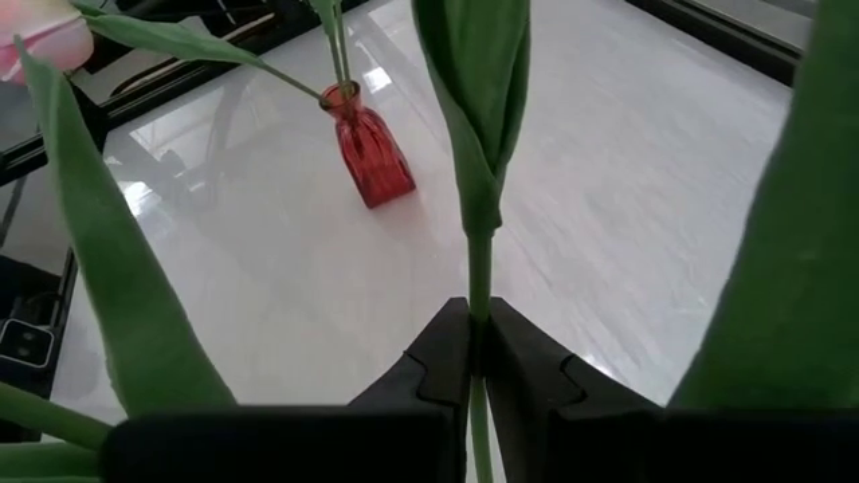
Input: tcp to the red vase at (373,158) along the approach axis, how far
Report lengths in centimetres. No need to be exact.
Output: 30
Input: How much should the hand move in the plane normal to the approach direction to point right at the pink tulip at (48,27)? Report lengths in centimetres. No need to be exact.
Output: left: 18, then up: 8
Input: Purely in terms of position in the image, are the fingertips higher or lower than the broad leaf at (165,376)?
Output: higher
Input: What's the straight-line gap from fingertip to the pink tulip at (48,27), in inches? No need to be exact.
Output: 9
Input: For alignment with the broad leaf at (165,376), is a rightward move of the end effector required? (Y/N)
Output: N
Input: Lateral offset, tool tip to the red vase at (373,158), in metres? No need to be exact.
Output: left: 0.07
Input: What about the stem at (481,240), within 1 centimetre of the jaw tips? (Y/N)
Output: N
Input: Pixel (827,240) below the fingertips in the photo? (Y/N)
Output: N
